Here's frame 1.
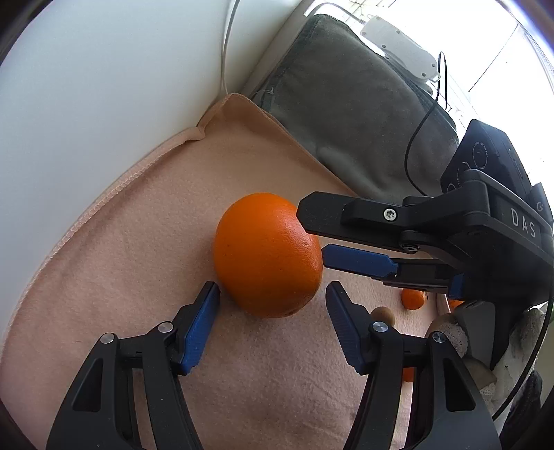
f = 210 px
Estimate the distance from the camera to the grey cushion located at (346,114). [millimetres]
239 mm.

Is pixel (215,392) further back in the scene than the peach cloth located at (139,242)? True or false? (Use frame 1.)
False.

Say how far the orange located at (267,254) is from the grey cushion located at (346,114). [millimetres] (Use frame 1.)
236 mm.

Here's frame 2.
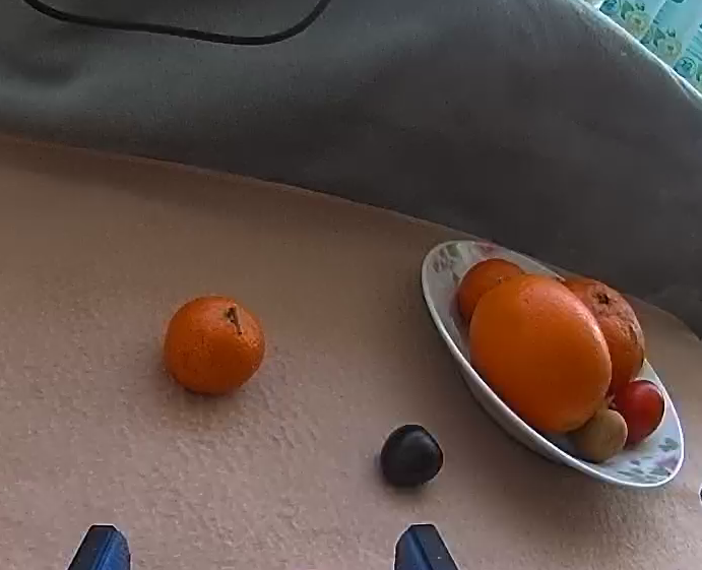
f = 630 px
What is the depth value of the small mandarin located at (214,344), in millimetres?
214 mm.

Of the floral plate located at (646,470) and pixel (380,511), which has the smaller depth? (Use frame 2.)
Pixel (380,511).

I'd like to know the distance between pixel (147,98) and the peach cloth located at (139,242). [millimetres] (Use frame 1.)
88 mm.

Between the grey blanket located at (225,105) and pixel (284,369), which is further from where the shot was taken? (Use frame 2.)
The grey blanket located at (225,105).

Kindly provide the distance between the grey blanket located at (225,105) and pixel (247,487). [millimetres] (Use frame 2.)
188 mm.

